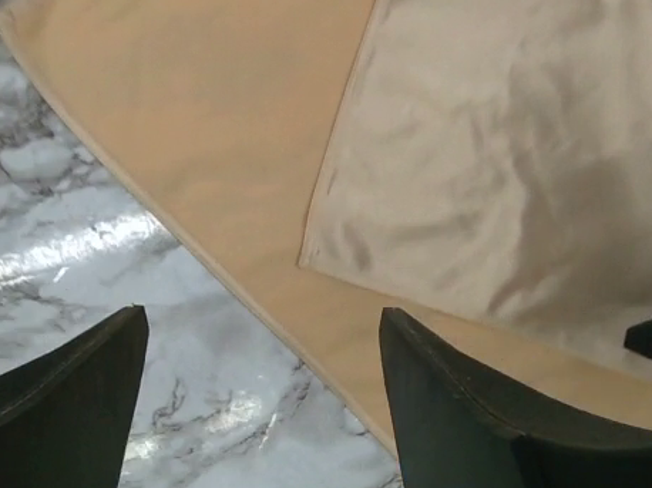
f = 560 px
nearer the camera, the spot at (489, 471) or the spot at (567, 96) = The spot at (489, 471)
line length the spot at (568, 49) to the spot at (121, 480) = 38.4 cm
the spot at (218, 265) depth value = 32.7 cm
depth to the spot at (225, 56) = 32.6 cm
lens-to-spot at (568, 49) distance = 36.5 cm
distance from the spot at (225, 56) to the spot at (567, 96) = 21.6 cm
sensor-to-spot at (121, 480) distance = 31.9 cm
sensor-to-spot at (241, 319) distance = 33.0 cm
